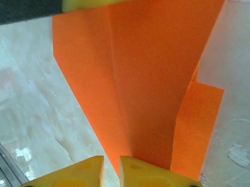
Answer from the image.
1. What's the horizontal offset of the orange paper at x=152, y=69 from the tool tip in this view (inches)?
0.7 in right.
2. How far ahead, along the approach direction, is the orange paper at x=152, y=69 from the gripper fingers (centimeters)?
1.1 cm or so.
